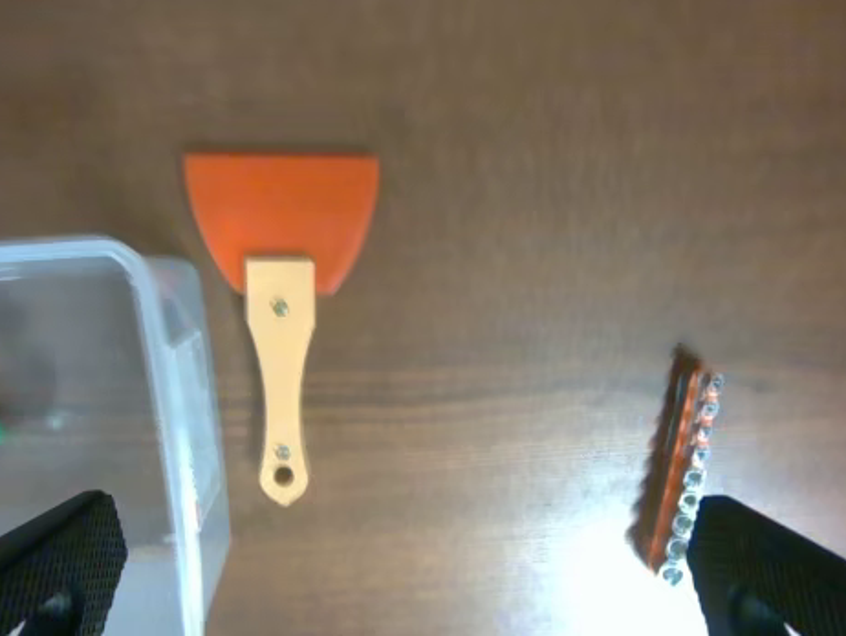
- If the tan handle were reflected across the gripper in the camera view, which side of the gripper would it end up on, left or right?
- right
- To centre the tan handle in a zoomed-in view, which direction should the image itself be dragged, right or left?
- right
